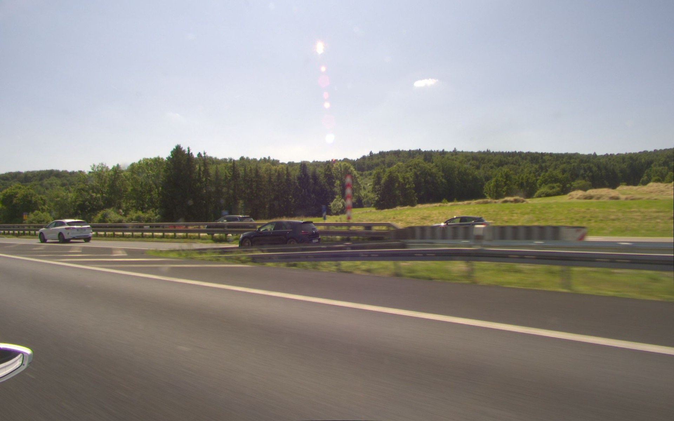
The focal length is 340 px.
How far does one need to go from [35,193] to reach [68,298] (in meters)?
97.3

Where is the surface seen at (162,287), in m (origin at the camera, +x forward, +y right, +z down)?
(7.73, -3.93, 1.53)

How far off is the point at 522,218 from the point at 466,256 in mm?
26402

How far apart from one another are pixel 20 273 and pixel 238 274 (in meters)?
6.33

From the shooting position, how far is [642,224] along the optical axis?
87.2ft

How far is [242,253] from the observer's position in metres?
12.9

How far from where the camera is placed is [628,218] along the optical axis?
90.8 ft

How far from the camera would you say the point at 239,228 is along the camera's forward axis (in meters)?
22.4

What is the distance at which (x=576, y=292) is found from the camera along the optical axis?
286 inches

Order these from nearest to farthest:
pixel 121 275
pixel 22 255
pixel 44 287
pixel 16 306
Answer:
pixel 16 306 < pixel 44 287 < pixel 121 275 < pixel 22 255

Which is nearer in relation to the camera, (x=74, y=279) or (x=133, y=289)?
(x=133, y=289)

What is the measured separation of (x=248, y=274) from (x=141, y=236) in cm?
2223

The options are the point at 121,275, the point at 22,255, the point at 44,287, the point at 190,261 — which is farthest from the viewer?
the point at 22,255

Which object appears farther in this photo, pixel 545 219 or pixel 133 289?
pixel 545 219

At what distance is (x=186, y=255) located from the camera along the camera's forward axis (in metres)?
15.0

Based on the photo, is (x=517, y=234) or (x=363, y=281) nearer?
(x=363, y=281)

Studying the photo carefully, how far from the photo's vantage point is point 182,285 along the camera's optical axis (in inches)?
314

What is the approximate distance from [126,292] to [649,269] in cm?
1051

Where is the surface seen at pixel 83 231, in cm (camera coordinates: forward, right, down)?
(2424, -1786, 96)

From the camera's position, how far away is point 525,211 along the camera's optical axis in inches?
1267

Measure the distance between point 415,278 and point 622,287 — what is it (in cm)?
451

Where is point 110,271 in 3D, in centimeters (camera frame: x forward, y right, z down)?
(1031, -678, 155)

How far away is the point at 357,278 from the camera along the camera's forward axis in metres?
9.01
